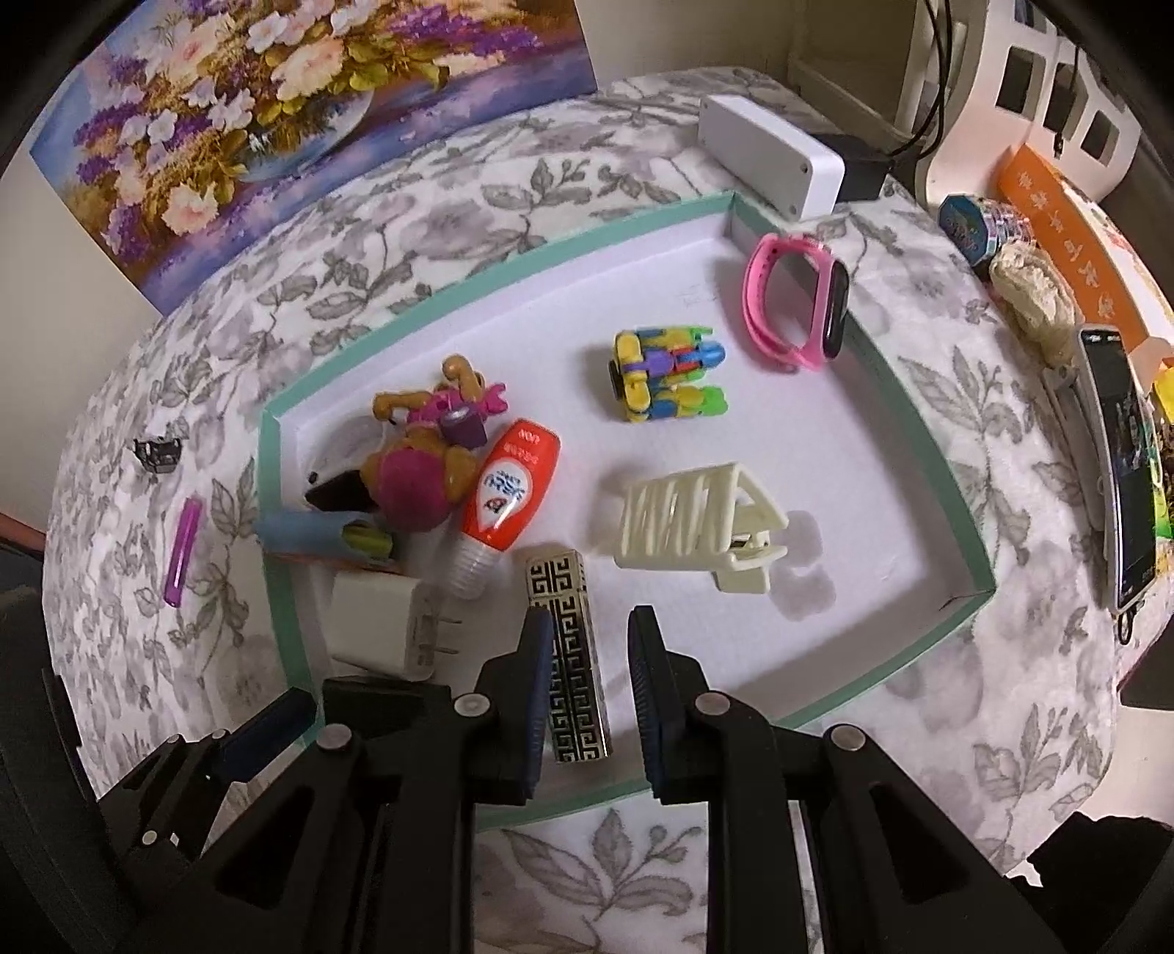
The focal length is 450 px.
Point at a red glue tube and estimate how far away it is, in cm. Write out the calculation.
Position in the image: (519, 465)
Endpoints: (459, 598), (539, 426)
Span in the image = √((539 − 459)² + (598 − 426)²) = 190 px
True span ≈ 7.5 cm
Distance from the camera = focal length × true span / span in the image = 450 × 7.5 / 190 = 17.8 cm
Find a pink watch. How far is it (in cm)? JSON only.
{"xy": [829, 306], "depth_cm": 15.0}
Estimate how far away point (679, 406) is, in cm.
16.8
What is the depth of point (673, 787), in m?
0.065
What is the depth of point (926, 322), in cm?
18.2
